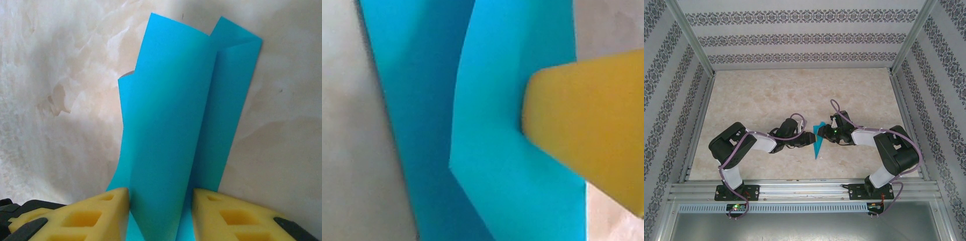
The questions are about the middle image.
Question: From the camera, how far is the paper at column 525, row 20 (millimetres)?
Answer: The depth is 120 mm.

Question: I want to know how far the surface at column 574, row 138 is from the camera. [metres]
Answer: Roughly 0.093 m.

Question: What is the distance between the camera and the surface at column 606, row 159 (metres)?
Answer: The camera is 0.087 m from the surface at column 606, row 159.

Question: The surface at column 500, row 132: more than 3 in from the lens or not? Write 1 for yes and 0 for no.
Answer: 1

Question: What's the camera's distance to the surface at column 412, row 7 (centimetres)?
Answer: I'd estimate 10.8 cm.

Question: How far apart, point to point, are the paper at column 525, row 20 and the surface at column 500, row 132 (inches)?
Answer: That's roughly 1.2 in.

